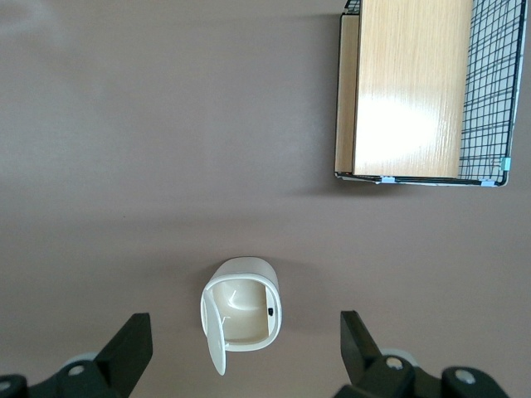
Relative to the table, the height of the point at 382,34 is 15.5 cm.
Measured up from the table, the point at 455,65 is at 15.3 cm.
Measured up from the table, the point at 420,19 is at 15.4 cm.
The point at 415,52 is 15.3 cm above the table.
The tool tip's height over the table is 49.3 cm.
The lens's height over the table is 64.2 cm.
